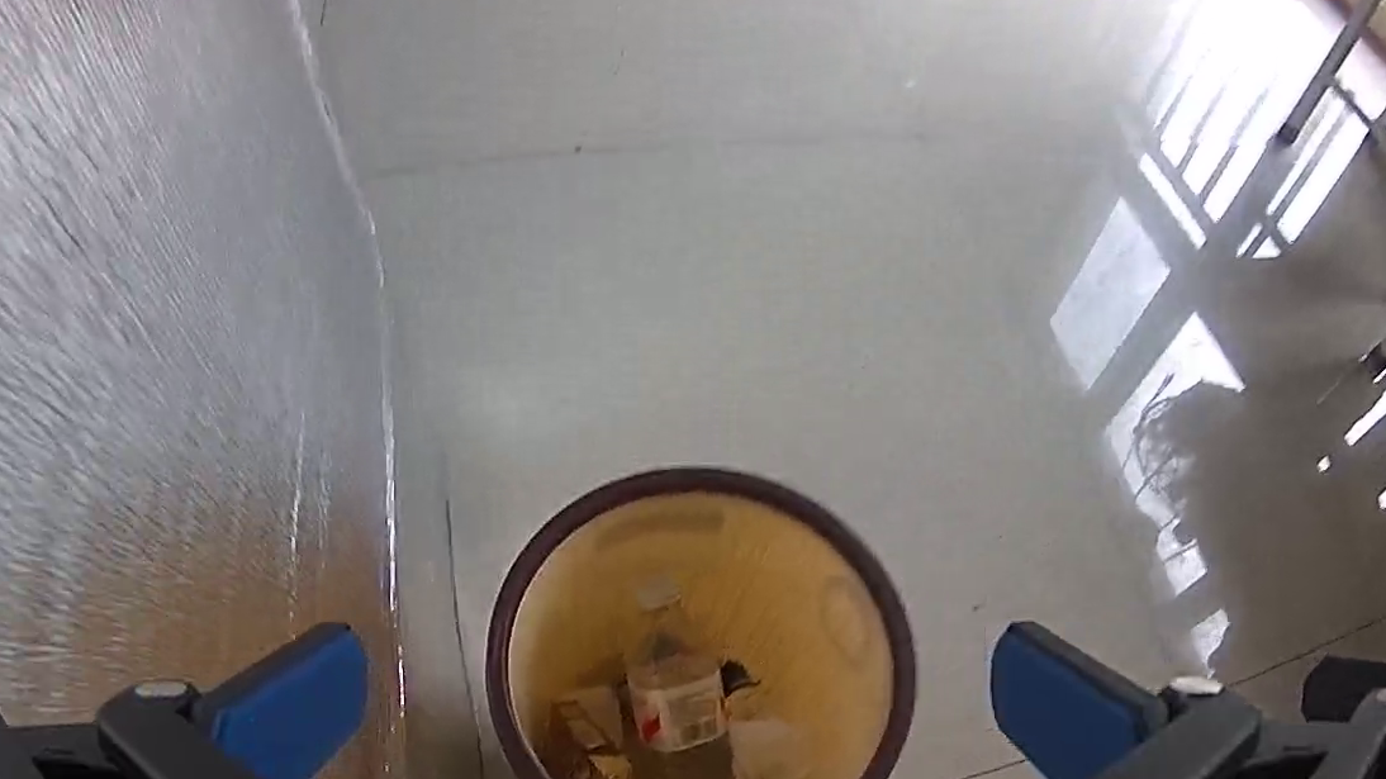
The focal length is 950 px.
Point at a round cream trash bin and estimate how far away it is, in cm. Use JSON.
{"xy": [782, 593], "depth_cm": 65.7}
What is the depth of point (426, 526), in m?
0.82
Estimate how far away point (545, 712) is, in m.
0.65
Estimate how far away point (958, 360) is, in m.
1.01
